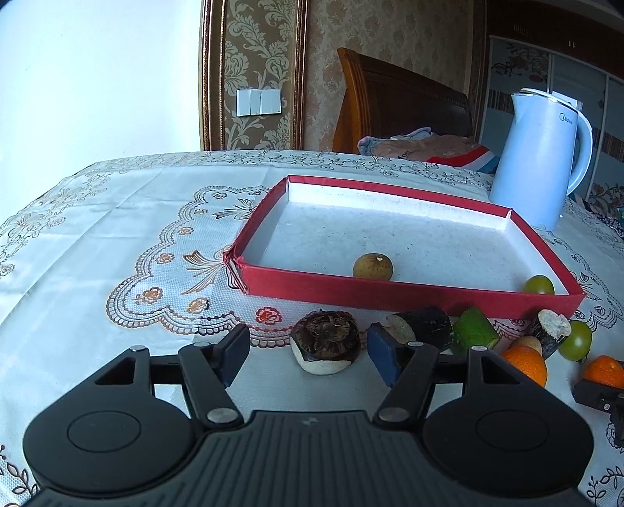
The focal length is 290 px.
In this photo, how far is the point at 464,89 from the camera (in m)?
2.114

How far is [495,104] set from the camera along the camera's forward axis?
2.659 metres

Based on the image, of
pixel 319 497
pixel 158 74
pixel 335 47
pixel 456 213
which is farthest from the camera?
pixel 335 47

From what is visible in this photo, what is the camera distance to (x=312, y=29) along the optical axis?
89.0 cm

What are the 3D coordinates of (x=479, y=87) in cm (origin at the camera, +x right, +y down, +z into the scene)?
(182.0, -183.4, 232.3)

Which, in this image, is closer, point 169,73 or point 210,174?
point 210,174

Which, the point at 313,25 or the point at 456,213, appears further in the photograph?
the point at 313,25

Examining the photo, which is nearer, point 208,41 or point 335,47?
point 208,41

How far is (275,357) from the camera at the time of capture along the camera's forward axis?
174mm

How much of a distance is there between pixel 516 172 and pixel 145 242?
54.7 cm

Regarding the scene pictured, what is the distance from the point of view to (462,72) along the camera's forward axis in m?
1.974

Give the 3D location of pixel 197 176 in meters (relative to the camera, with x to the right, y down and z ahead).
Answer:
(-0.184, -0.139, 0.449)

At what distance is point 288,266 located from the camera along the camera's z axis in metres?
0.252

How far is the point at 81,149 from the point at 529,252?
3.379 feet

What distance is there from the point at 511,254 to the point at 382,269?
20.7 centimetres

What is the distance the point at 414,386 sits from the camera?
0.071 m

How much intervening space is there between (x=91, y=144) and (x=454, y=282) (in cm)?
92.1

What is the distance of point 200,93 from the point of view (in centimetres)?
71.5

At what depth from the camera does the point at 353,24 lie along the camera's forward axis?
1009mm

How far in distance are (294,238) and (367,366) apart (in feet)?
0.514

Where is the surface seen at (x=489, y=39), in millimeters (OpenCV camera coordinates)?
(2203, -2676, 2267)

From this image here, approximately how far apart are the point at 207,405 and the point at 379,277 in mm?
172

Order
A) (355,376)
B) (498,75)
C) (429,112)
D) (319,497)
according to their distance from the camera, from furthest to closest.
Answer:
(498,75)
(429,112)
(355,376)
(319,497)
